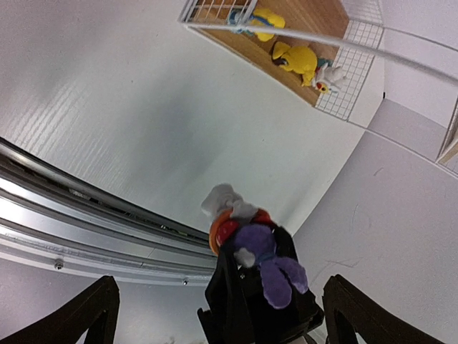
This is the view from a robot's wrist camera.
Q: To get my fingers lined up with the metal rail at column 86, row 216, which way and how far do I move sideways? No need to be exact.
A: Left by 138mm
Q: how far in front of the tool tip is the metal rail at column 86, row 216, along the approach
No need to be exact.
A: 116mm
